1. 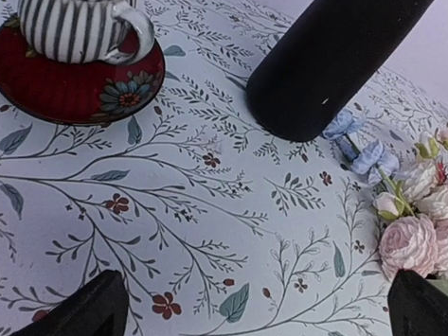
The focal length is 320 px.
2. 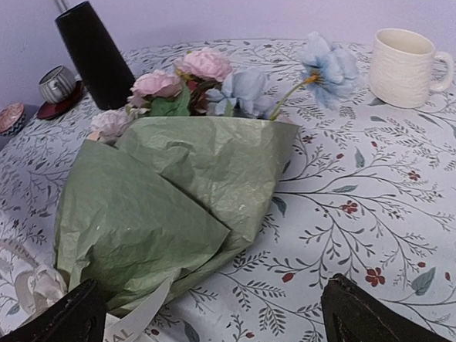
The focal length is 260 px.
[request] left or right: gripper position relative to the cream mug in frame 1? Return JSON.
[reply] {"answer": "right"}
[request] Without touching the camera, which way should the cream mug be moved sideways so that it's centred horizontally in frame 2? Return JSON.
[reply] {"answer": "left"}
